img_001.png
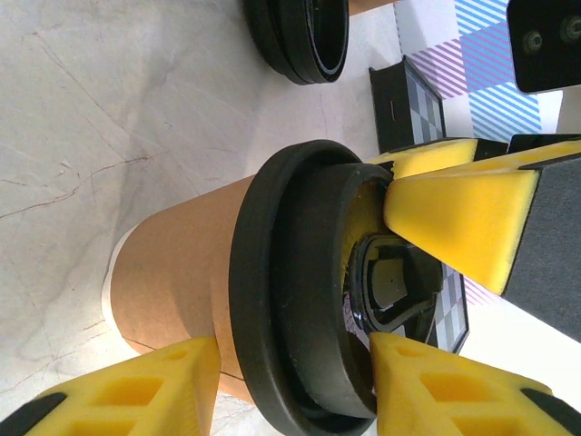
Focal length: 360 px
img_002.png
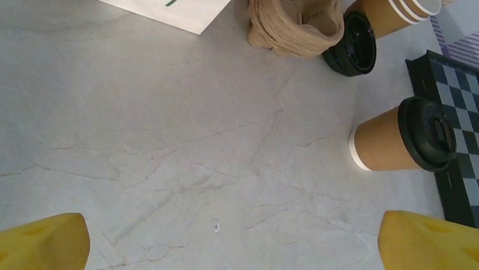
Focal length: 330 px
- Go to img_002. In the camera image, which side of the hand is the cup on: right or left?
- right
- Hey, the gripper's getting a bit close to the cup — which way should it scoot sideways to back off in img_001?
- right
